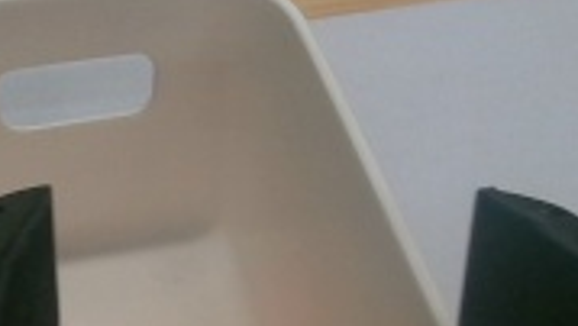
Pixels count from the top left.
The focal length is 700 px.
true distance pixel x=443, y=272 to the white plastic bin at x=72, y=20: 0.15 metres
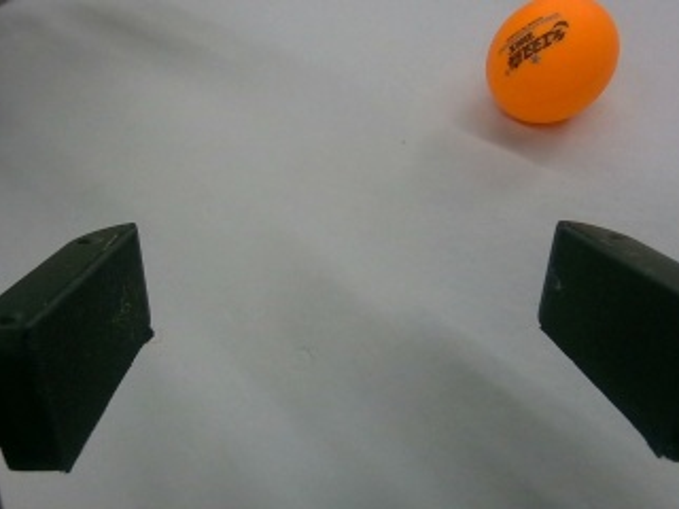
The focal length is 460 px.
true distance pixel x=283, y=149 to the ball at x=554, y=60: 0.10 metres
